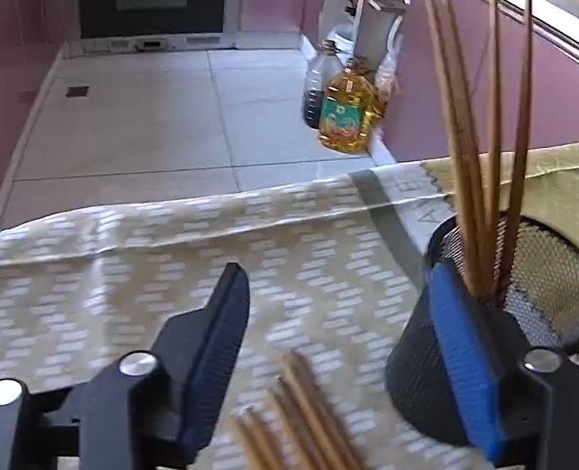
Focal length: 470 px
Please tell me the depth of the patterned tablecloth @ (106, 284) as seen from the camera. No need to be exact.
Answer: About 27 cm.
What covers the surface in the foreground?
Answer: It is covered with a beige and white patterned tablecloth.
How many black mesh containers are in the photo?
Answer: There is one black mesh container.
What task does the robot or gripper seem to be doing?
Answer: Putting chopsticks into a holder
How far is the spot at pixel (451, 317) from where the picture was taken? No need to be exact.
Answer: Approximately 10 cm.
